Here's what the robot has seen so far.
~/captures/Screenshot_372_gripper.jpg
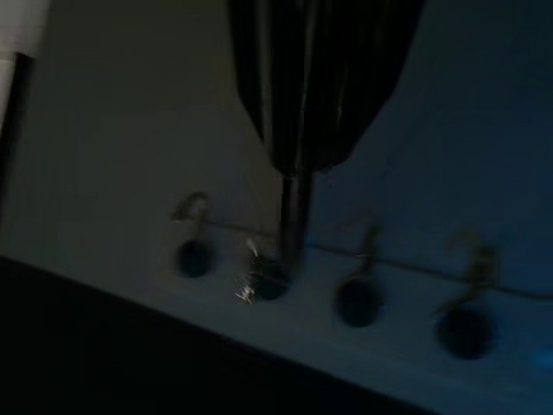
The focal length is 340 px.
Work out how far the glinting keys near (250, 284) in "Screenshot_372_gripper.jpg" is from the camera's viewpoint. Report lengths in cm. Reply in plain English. About 16.2 centimetres from the camera.
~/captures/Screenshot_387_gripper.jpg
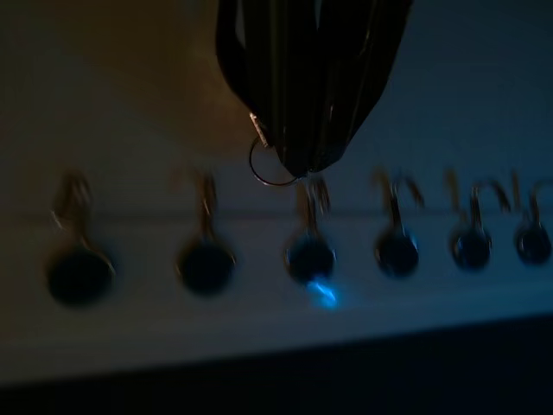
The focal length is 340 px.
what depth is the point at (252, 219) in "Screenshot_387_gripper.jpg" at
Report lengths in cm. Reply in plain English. That's 13.5 centimetres.
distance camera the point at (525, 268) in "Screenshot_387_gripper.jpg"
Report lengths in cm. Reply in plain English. 17.9 centimetres, roughly.
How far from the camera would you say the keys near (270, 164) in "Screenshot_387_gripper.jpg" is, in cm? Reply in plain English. Approximately 13.6 centimetres.
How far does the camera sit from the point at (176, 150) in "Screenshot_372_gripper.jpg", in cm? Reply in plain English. Roughly 18.1 centimetres from the viewpoint.
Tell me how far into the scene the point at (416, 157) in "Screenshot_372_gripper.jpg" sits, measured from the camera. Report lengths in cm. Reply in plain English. The camera is 13.7 centimetres from the point at (416, 157) in "Screenshot_372_gripper.jpg".
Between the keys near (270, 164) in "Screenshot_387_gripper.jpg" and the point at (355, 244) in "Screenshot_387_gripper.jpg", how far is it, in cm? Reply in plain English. Close to 5.1 centimetres.
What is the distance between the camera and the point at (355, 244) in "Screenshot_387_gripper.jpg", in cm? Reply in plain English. Somewhere near 14.9 centimetres.
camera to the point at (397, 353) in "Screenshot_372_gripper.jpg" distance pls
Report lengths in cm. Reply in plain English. 13.9 centimetres or so.
